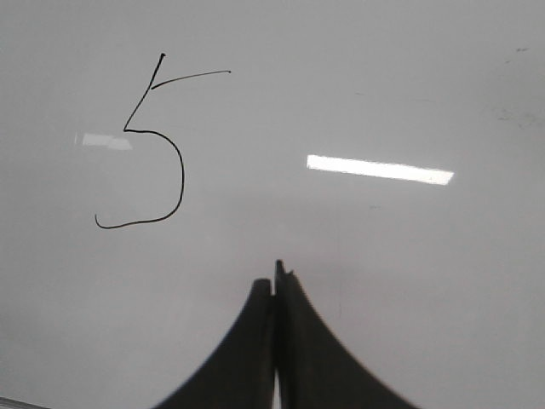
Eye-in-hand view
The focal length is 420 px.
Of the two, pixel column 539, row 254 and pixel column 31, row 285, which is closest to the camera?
pixel column 539, row 254
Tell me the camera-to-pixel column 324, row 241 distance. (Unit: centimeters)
~38.4 centimetres
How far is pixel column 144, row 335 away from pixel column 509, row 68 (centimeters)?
~41.1 centimetres
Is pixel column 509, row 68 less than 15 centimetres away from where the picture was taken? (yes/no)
no
